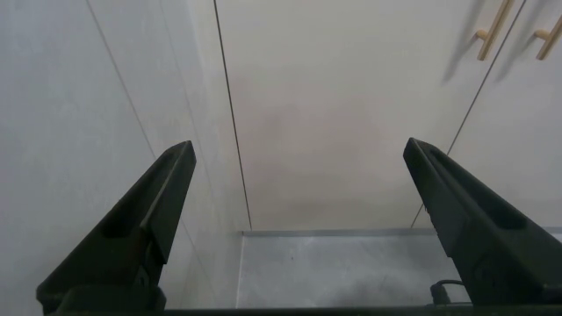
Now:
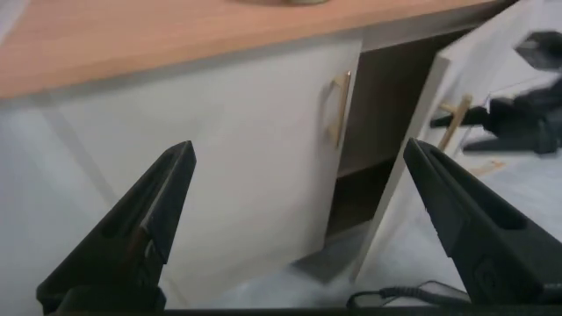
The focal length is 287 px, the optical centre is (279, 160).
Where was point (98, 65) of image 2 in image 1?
out of view
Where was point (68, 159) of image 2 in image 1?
out of view
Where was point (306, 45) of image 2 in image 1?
out of view
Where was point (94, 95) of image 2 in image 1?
out of view
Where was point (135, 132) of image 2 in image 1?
out of view
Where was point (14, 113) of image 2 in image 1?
out of view
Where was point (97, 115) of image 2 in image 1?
out of view
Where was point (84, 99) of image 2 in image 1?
out of view
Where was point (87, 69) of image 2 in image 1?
out of view
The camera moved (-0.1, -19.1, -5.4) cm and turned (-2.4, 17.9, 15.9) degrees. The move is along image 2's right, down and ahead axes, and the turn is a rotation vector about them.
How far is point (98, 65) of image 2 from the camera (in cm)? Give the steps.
In image 1: out of view, so can't triangulate
Estimated depth ≈ 25.1 cm
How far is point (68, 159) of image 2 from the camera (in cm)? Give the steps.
In image 1: out of view, so can't triangulate
Estimated depth ≈ 30.7 cm
